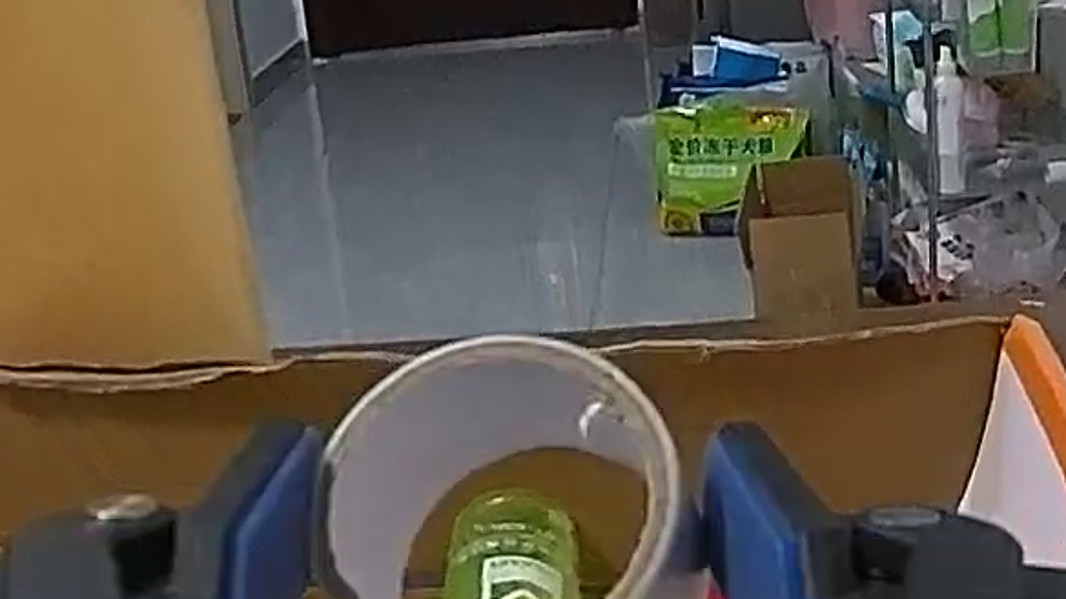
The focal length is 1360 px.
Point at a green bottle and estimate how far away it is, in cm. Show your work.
Position in the image: (505, 572)
Edge pixels: (444, 568), (577, 562)
Span in the image = √((577 − 444)² + (568 − 562)²) = 133 px
Actual span ≈ 3.0 cm
Depth = focal length × actual span / span in the image = 1360 × 3.0 / 133 = 30.7 cm
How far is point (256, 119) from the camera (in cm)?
418.4
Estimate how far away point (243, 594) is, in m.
0.101
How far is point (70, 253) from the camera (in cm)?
38.1
